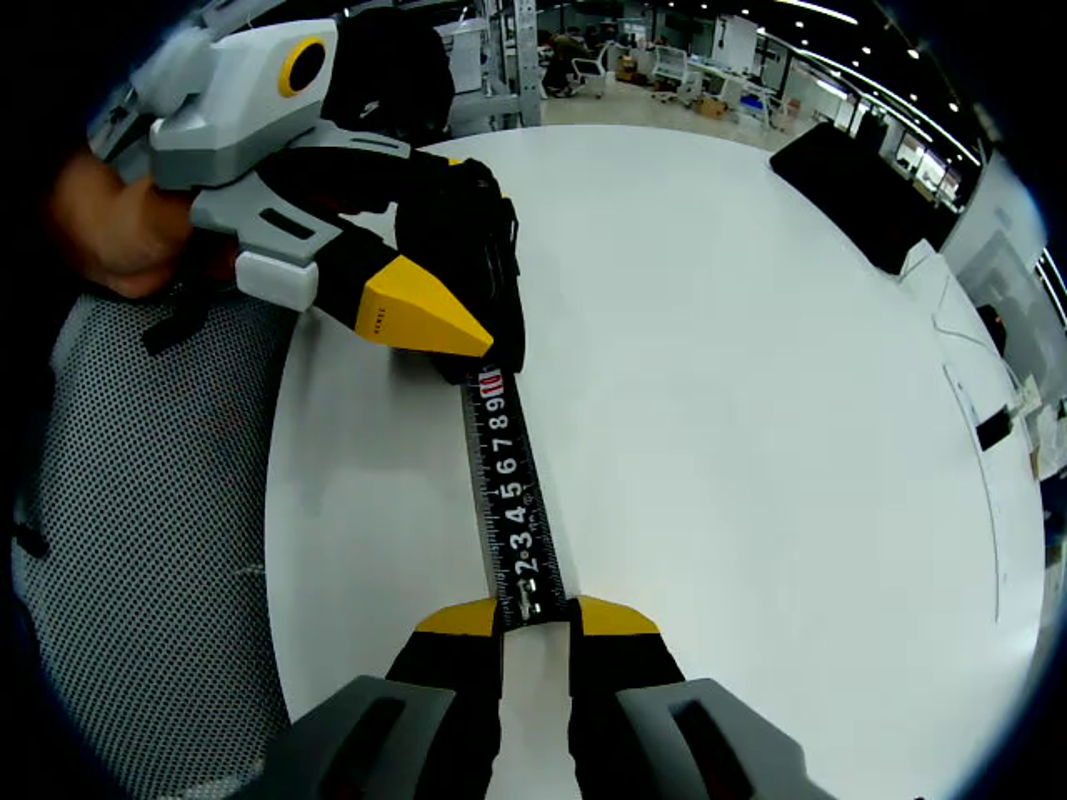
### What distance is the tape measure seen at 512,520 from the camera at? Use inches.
4.6 inches

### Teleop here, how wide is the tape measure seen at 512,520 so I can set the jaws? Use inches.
0.9 inches

